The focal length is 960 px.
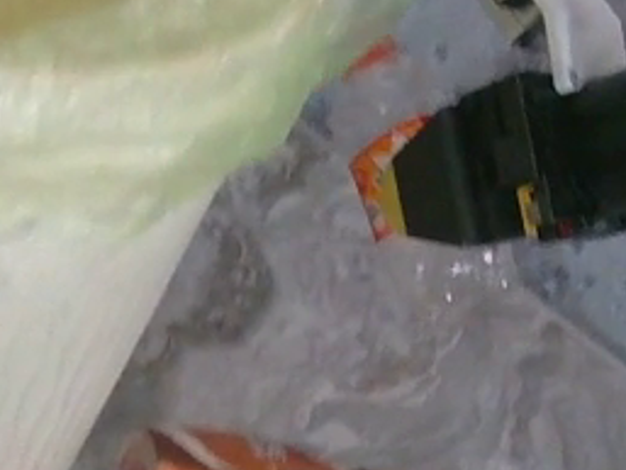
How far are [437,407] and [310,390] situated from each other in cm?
8.8

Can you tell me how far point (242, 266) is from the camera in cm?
63.1

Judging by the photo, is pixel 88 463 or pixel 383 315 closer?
pixel 88 463

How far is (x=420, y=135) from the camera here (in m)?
0.416

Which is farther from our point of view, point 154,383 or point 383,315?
point 383,315

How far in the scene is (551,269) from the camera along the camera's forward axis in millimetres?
795

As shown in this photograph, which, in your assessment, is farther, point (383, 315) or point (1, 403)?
point (383, 315)

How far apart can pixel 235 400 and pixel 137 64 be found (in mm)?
355

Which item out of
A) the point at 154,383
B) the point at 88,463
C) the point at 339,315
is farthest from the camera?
the point at 339,315

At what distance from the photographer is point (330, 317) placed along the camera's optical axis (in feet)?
2.070

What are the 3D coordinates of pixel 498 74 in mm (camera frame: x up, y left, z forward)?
(119, -139, 752)

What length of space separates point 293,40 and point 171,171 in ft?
0.155

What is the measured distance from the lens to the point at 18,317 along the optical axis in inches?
10.87

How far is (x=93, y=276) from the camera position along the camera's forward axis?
0.924 ft

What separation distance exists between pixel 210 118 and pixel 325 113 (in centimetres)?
60.6

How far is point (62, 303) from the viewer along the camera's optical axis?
283 millimetres

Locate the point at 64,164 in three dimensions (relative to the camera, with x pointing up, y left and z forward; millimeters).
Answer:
(16, 57, 222)

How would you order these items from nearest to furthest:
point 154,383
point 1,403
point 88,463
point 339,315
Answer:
point 1,403, point 88,463, point 154,383, point 339,315

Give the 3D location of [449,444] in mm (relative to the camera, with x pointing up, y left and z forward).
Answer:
(-131, -85, 592)

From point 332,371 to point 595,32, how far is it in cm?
26.7

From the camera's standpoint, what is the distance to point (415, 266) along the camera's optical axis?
70.1 centimetres

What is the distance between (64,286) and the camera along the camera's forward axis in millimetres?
275

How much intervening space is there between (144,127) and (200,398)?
13.28 inches
